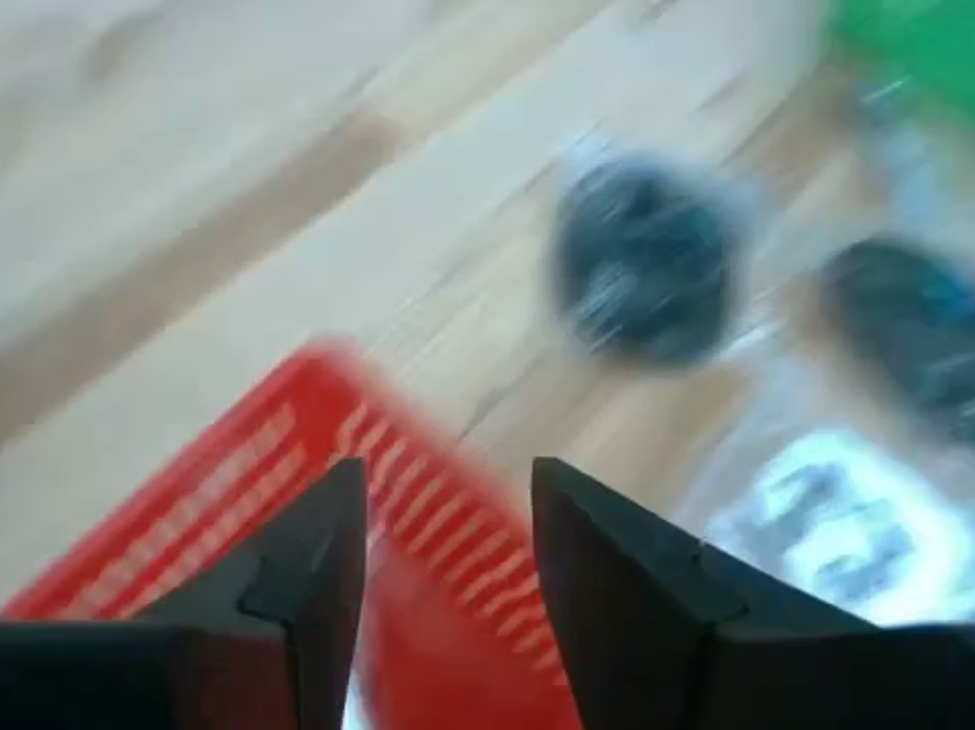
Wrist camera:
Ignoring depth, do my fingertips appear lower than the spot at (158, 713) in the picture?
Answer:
No.
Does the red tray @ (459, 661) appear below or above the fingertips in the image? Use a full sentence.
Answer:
In the image, the red tray @ (459, 661) is below the fingertips.
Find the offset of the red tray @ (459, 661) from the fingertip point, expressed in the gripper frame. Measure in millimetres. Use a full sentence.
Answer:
The displacement from the fingertips to the red tray in the end-effector frame is 8 millimetres to the right, 91 millimetres down and 58 millimetres forward.
